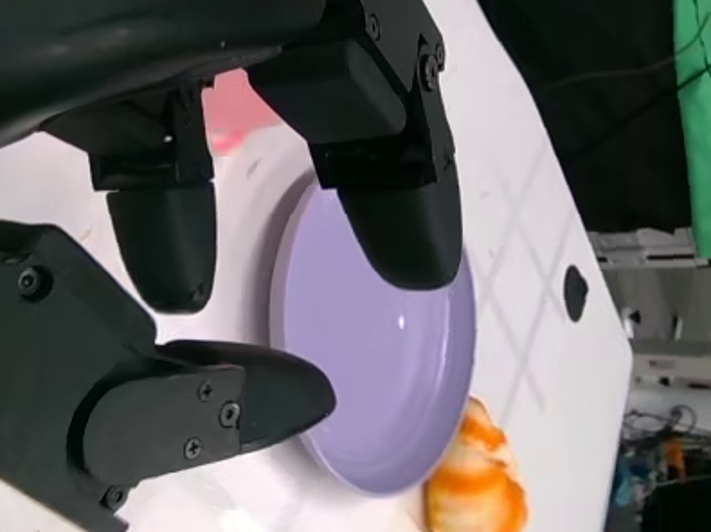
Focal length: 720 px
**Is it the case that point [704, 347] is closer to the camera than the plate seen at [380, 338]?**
nope

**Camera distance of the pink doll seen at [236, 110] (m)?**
0.353 m

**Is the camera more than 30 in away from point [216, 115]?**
nope

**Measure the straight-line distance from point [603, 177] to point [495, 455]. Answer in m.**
0.628 m

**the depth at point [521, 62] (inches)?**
36.7 in

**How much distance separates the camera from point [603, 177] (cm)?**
101.9 cm

